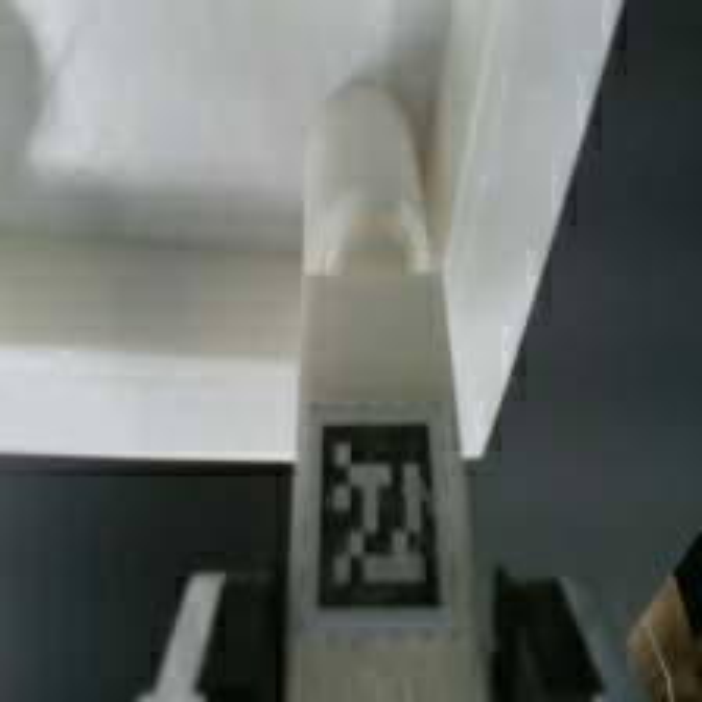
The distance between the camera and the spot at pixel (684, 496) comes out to 23.5 centimetres.
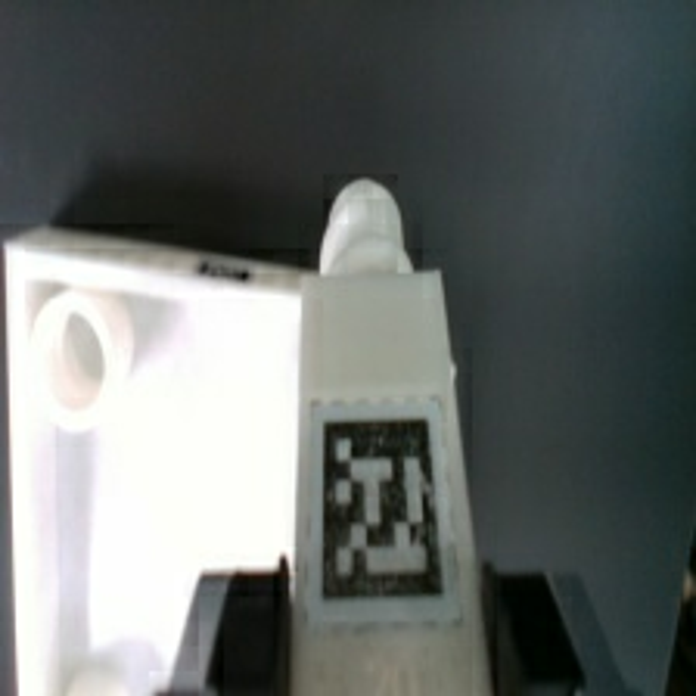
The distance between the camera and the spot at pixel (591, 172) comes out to 23.7 centimetres.
